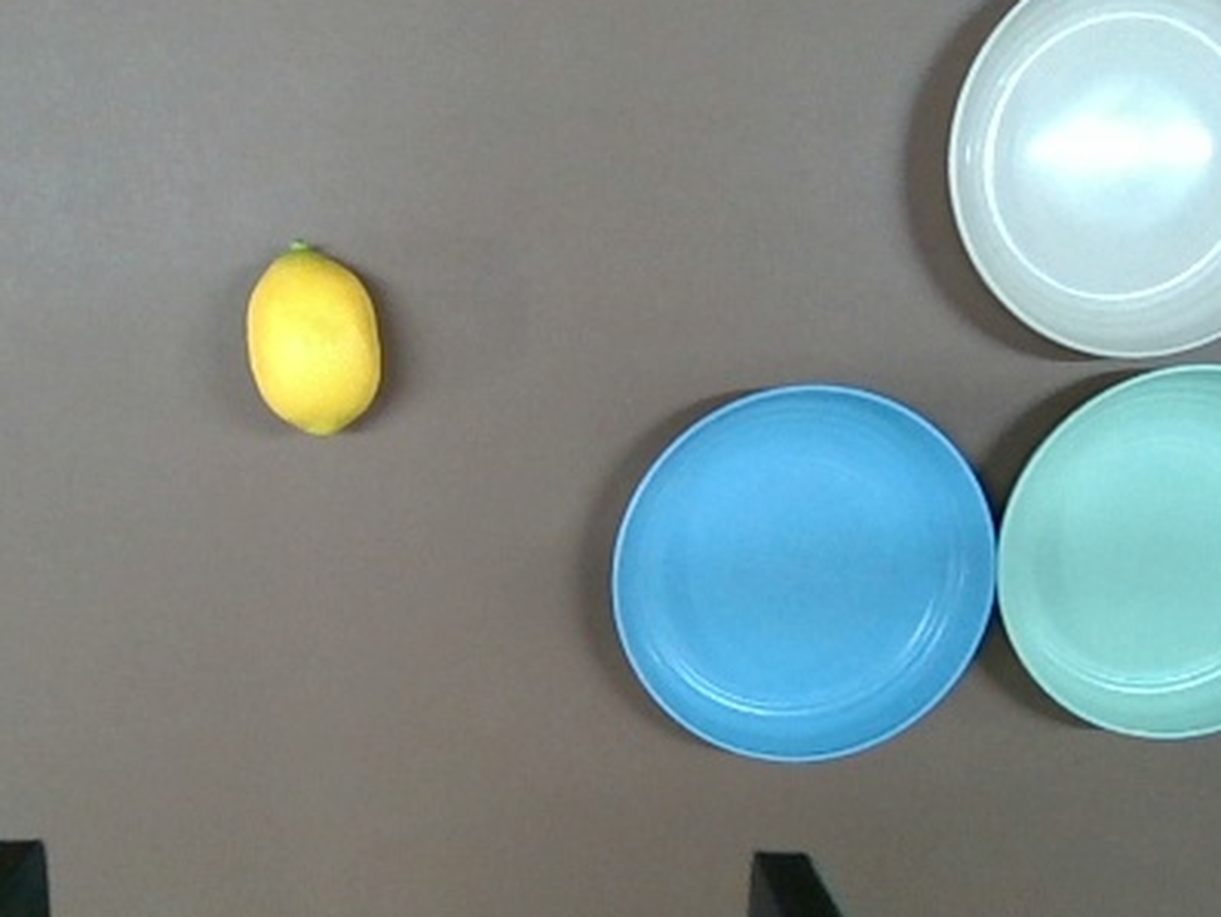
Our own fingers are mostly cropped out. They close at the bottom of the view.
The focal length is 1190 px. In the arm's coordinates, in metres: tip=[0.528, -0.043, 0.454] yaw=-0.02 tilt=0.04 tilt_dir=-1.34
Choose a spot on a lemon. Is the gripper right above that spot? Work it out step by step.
Lemon: at (314, 323)
Where the gripper would land: (447, 465)
Offset right in the image ≈ -0.058 m
Offset up in the image ≈ 0.076 m
Image right, in the arm's axes = (cos(yaw), sin(yaw)) = (cos(-0.02), sin(-0.02)) = (1.000, -0.020)
Image up, in the arm's axes = (-sin(yaw), cos(yaw)) = (0.020, 1.000)
Move = offset right × image right + offset up × image up = -0.058 × (1.000, -0.020) + 0.076 × (0.020, 1.000) = (-0.056, 0.077) m
New position = tip + move = (0.528, -0.043) + (-0.056, 0.077) = (0.472, 0.034) m
Length of the move = √((-0.056)² + 0.077²) = 0.095 m
Lined up (within 0.02 m)? 0.095 ≥ 0.02, so no
